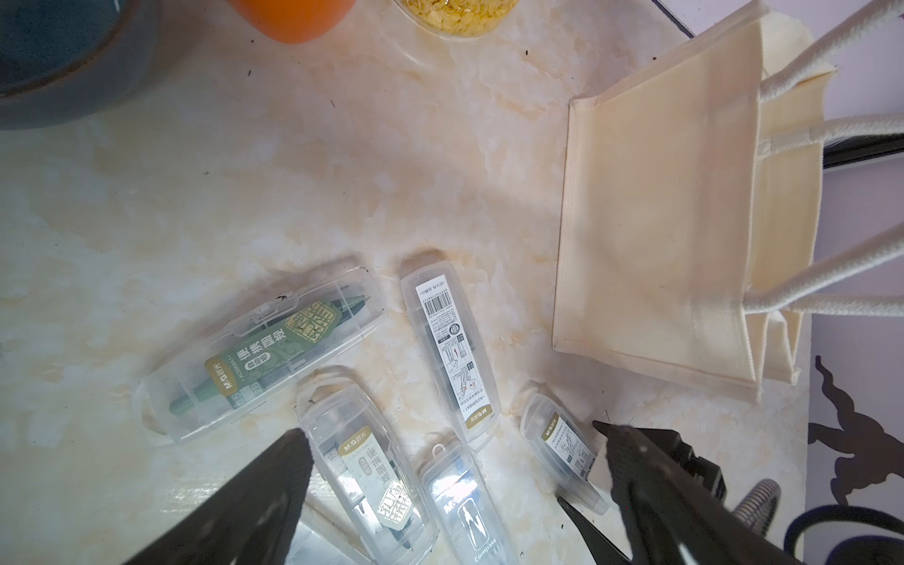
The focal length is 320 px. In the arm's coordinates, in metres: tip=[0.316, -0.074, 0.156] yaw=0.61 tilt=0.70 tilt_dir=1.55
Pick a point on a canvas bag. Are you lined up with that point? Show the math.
Canvas bag: pixel (689, 277)
Spot straight below the gripper: (365, 363)
Offset right in the image: about 0.201 m
Offset up in the image: about 0.055 m
Image right, in the arm's axes = (cos(yaw), sin(yaw)) = (cos(0.61), sin(0.61)) = (0.820, 0.573)
Image up, in the arm's axes = (-sin(yaw), cos(yaw)) = (-0.573, 0.820)
Move = offset right * image right + offset up * image up = 0.201 * (0.820, 0.573) + 0.055 * (-0.573, 0.820) = (0.133, 0.160) m
Goal = tip + move = (0.316, -0.074) + (0.133, 0.160) = (0.449, 0.086) m
Distance to move = sqrt(0.133^2 + 0.160^2) = 0.208 m
Lined up (within 0.02 m)? 0.208 >= 0.02, so no
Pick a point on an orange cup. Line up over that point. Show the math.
Orange cup: pixel (287, 20)
Spot straight below the gripper: (365, 363)
Offset right in the image: about -0.054 m
Offset up in the image: about 0.196 m
Image right, in the arm's axes = (cos(yaw), sin(yaw)) = (cos(0.61), sin(0.61)) = (0.820, 0.573)
Image up, in the arm's axes = (-sin(yaw), cos(yaw)) = (-0.573, 0.820)
Move = offset right * image right + offset up * image up = -0.054 * (0.820, 0.573) + 0.196 * (-0.573, 0.820) = (-0.157, 0.130) m
Goal = tip + move = (0.316, -0.074) + (-0.157, 0.130) = (0.159, 0.056) m
Distance to move = sqrt((-0.157)^2 + 0.130^2) = 0.204 m
Lined up before moving (within 0.02 m)? 0.204 >= 0.02, so no
